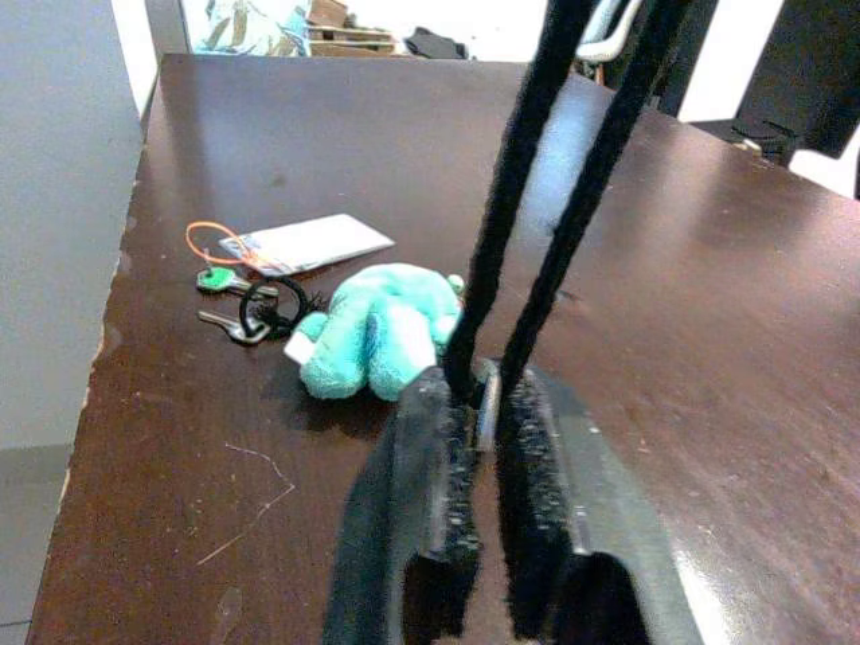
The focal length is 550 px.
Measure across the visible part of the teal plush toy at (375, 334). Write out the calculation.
Real span ~ 9.0 cm
Opposite edges: (311, 394), (438, 276)
Apparent span = sqrt((438 - 311)**2 + (394 - 276)**2) = 173 px
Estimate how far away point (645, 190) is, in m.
0.530
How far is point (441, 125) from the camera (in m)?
0.648
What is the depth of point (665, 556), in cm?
6.6
